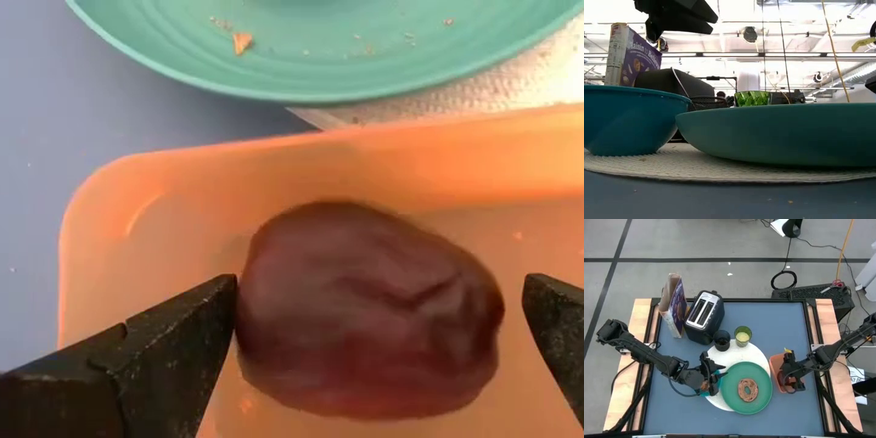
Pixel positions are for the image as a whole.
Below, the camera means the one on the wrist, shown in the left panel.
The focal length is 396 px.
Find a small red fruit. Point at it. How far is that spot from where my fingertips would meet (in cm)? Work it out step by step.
Where the fingertips would meet: pixel (379, 289), depth ≈ 10.9 cm
Small red fruit: pixel (369, 309), depth ≈ 9.3 cm
Forward = object depth − fingertip depth = 9.3 − 10.9 = -1.6 cm
Right of the fingertips ≈ -0.4 cm
Down from the fingertips ≈ 0.2 cm
Total distance = √(forward² + right² + down²) = √((-1.6)² + (-0.4)² + 0.2²) = 1.7 cm
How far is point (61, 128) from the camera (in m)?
0.180
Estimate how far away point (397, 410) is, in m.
0.094
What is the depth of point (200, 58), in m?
0.160
